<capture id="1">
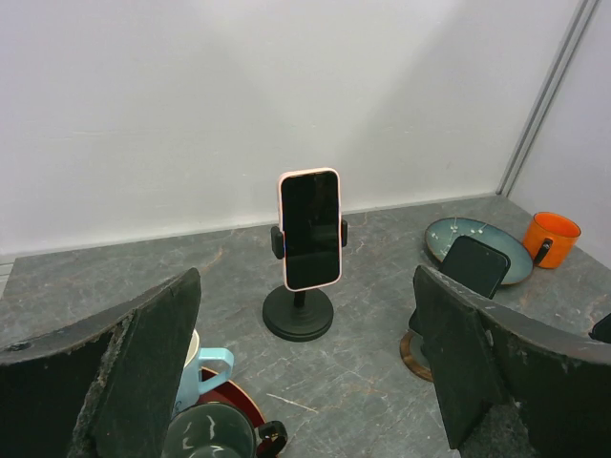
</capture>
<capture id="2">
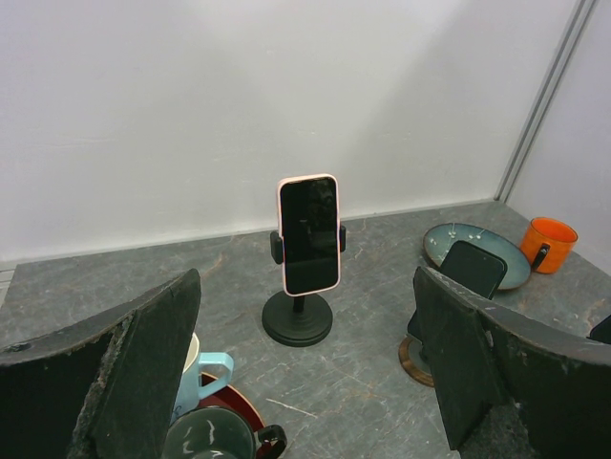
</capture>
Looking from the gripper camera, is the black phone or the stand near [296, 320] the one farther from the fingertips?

stand

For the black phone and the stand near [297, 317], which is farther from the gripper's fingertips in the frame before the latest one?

stand

